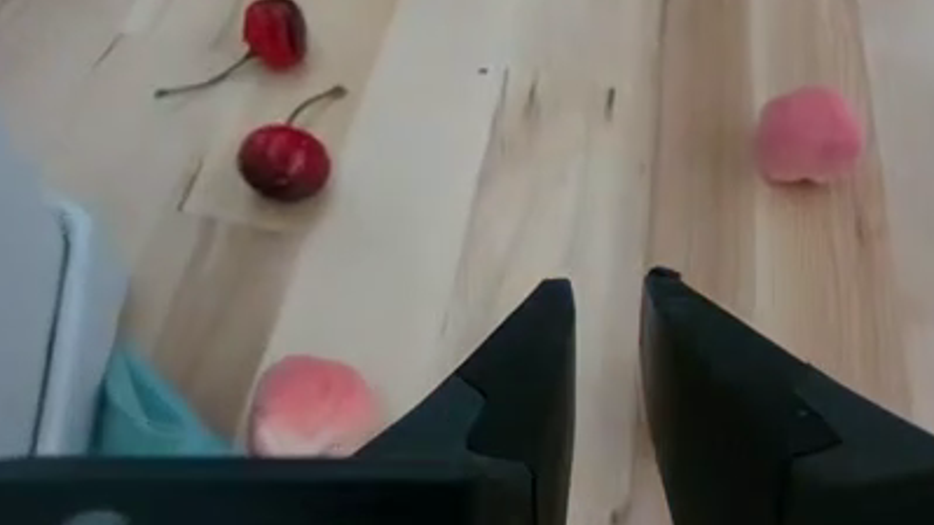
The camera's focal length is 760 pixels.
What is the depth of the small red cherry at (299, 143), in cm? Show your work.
Real size ≈ 2.2 cm
Opposite edges: (285, 120), (325, 186)
Apparent size = √((325 - 285)² + (186 - 120)²) = 77 px
Distance from the camera = focal length · real size / apparent size = 760 · 2.2 / 77 = 21.7 cm
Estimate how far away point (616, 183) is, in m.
0.241
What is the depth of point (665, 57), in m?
0.275
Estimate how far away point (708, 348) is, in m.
0.080
